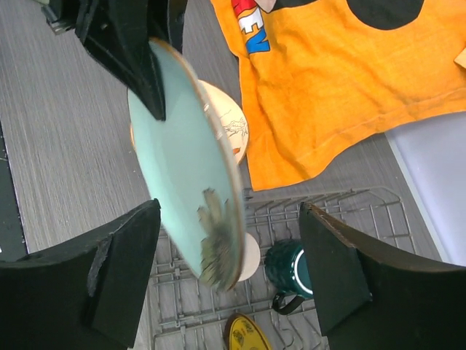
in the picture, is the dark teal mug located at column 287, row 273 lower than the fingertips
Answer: yes
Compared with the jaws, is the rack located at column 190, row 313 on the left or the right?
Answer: left
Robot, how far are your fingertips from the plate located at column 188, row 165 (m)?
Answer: roughly 0.085 metres
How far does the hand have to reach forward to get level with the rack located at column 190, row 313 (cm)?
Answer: roughly 3.5 centimetres
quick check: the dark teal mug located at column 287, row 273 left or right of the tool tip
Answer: right
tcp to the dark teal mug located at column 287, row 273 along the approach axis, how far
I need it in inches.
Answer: roughly 2.9 inches
